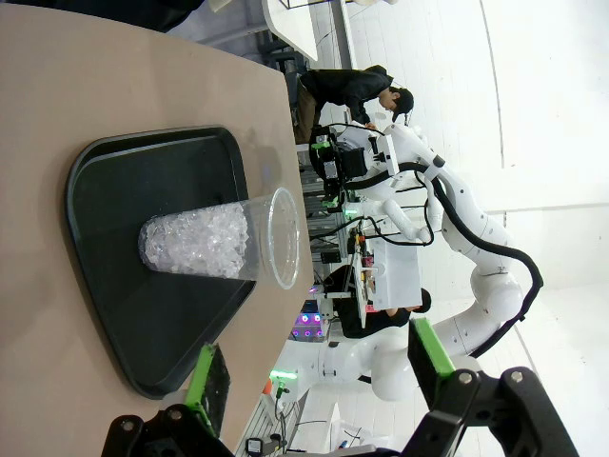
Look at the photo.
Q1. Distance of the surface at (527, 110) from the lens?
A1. Depth: 324.0 centimeters.

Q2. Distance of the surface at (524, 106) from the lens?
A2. Depth: 323.0 centimeters.

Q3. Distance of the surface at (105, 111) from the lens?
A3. Depth: 27.2 centimeters.

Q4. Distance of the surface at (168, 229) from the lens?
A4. Depth: 30.9 centimeters.

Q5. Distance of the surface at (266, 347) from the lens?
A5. Depth: 65.1 centimeters.

